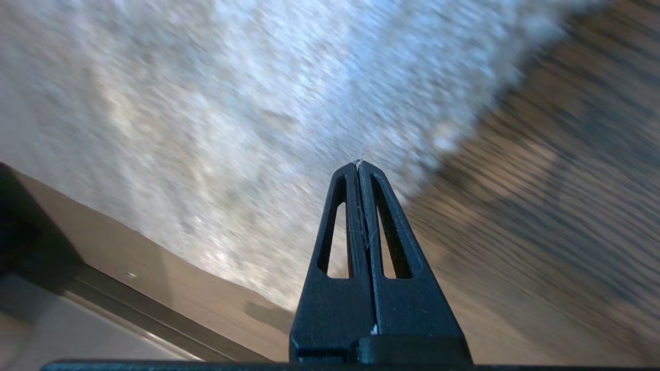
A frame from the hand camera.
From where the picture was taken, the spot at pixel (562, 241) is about 0.17 metres away.
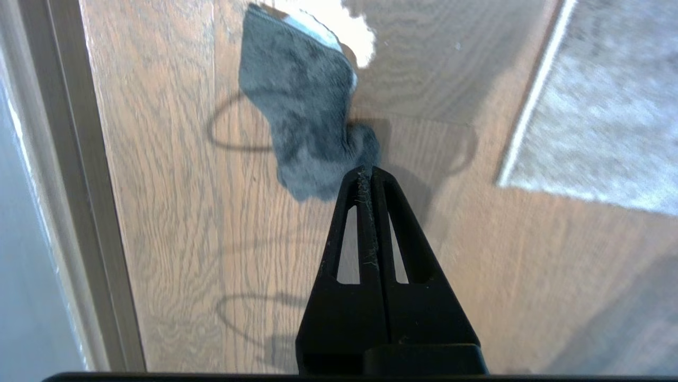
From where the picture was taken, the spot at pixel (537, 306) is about 0.42 metres away.
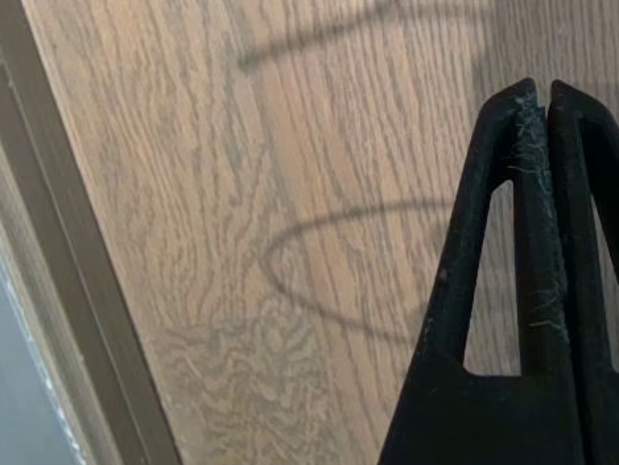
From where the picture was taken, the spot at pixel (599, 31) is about 0.45 metres away.
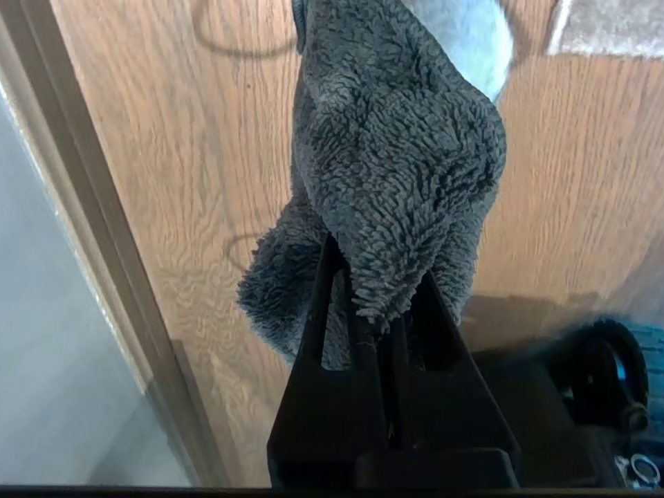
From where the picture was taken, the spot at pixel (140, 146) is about 0.45 metres away.
